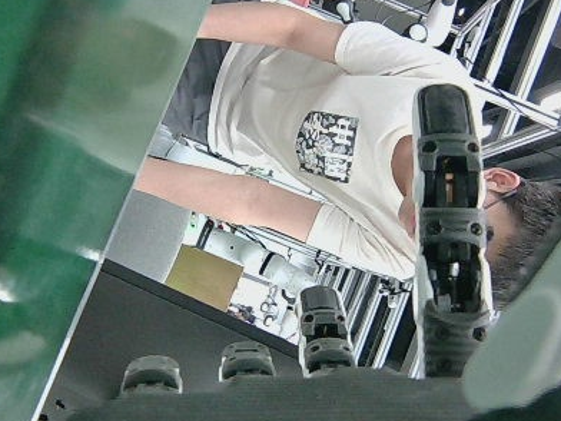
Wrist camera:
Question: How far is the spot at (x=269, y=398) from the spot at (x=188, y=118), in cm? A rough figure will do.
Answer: 136 cm

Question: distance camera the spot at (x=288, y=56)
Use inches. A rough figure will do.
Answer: 52 in

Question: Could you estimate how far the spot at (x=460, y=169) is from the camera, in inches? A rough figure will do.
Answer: 7 in

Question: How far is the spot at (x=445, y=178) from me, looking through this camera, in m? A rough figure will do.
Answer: 0.18 m

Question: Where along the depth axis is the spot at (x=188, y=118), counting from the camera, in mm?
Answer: 1414 mm

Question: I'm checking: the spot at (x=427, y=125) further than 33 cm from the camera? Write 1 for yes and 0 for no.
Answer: 0

